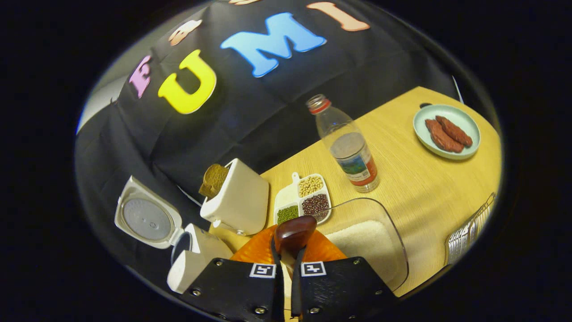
<question>Identify whichever of the point at (306, 269) and the plastic bottle near (349, 147) lies farther from the camera. Format: JSON</question>
<answer>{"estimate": "plastic bottle near (349, 147)"}</answer>
<question>How much distance separates the camera from the dark wooden spoon near (294, 232), in mm? Format: JSON</question>
<answer>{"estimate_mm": 86}</answer>
<question>camera to the point at (189, 178) distance pls
(Unit: mm) Format: JSON</question>
<answer>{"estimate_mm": 709}</answer>
